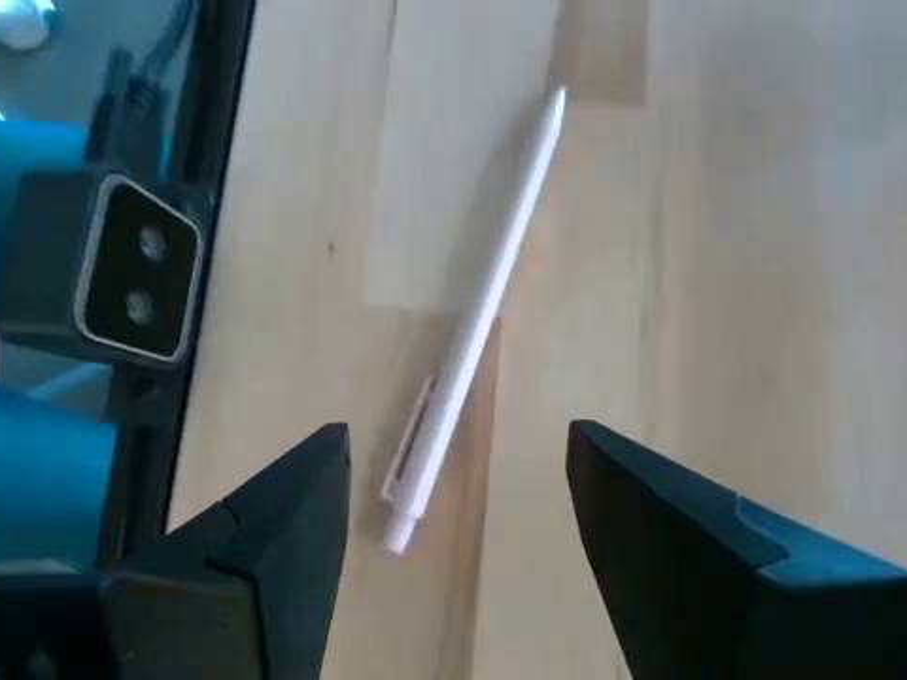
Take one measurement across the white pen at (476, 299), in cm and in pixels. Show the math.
Actual size ≈ 14.4 cm
Opposite edges: (386, 546), (552, 96)
Size in the image = √((552 - 386)² + (546 - 96)²) = 480 px
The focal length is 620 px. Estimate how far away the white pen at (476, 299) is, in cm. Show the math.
Depth = focal length × actual size / size in the image = 620 × 14.4 / 480 = 18.6 cm
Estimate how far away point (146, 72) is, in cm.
17.9
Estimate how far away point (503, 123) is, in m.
0.19
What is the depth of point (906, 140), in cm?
17.2
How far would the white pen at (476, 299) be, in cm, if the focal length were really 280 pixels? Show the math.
Depth = focal length × actual size / size in the image = 280 × 14.4 / 480 = 8.4 cm
